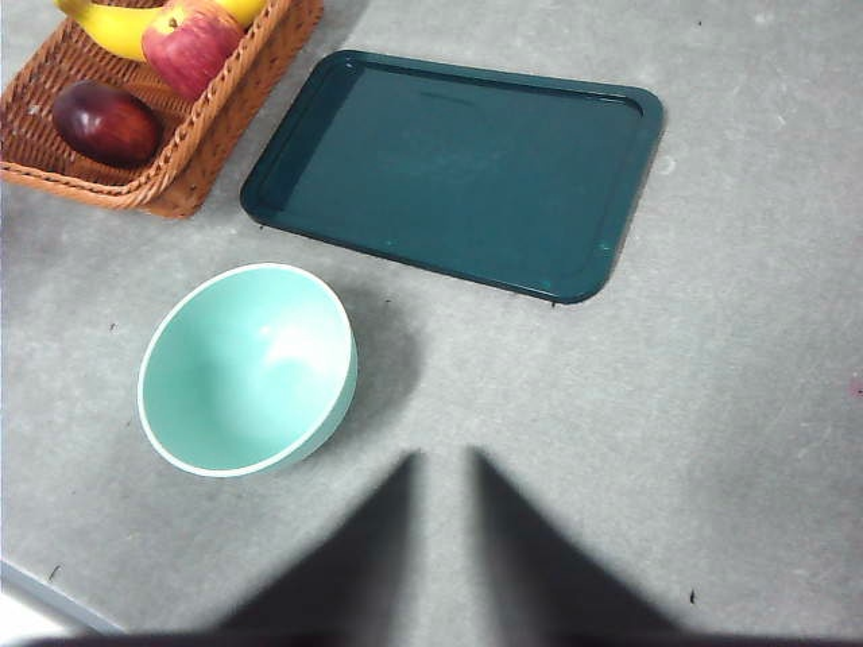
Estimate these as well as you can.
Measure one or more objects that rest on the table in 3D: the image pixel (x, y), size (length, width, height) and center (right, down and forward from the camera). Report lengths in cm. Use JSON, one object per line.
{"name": "mint green bowl", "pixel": [255, 368], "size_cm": [12.0, 11.7, 4.7], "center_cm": [-9.9, 3.1, 35.6]}

